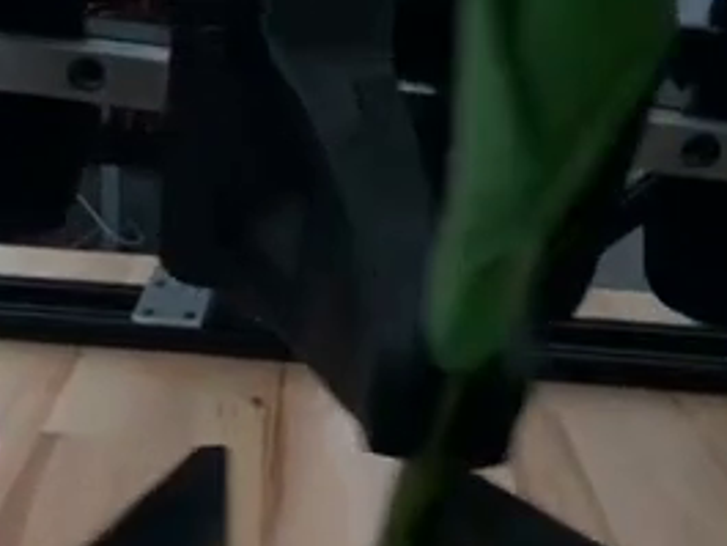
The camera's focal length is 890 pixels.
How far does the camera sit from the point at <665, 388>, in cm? 64.4 centimeters
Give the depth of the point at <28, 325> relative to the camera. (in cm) 61.3 centimeters
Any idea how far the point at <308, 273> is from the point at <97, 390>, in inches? 19.1 inches
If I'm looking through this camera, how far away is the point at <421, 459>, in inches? 3.7 inches
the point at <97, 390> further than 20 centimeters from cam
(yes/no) yes
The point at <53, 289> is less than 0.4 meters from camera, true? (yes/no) no
